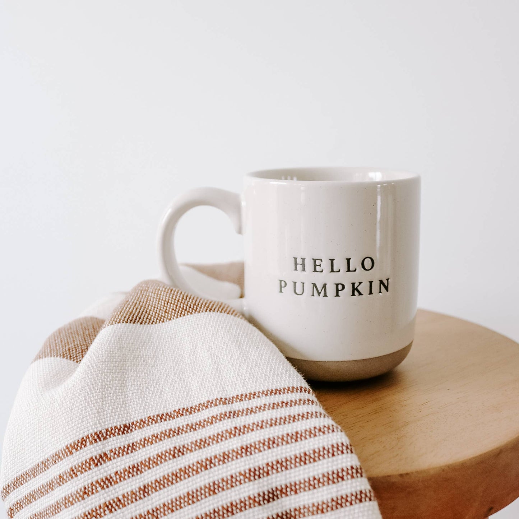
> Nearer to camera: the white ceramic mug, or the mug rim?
white ceramic mug
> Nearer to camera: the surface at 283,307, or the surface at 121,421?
surface at 121,421
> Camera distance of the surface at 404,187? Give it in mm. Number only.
391
